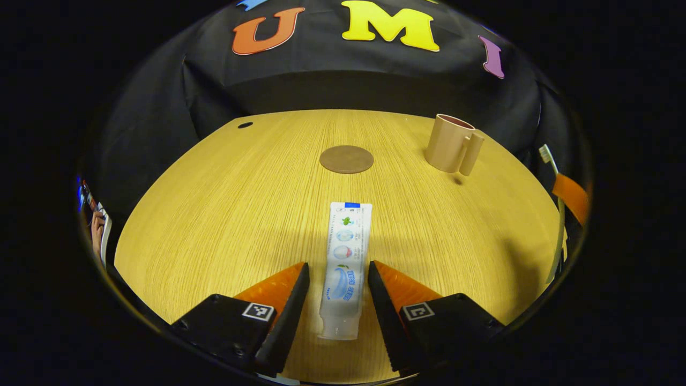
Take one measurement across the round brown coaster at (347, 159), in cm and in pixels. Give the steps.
True size ≈ 9.9 cm
Edges: (319, 159), (373, 159)
Size in the image = 373 − 319 = 54 px
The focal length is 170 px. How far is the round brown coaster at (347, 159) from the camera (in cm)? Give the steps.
Distance from the camera = focal length × true size ÷ size in the image = 170 × 9.9 ÷ 54 = 31.2 cm
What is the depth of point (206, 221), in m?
0.20
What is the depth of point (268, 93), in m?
0.47
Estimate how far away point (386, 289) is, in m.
0.10
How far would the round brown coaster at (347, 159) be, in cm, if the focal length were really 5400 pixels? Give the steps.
Distance from the camera = focal length × true size ÷ size in the image = 5400 × 9.9 ÷ 54 = 990.0 cm
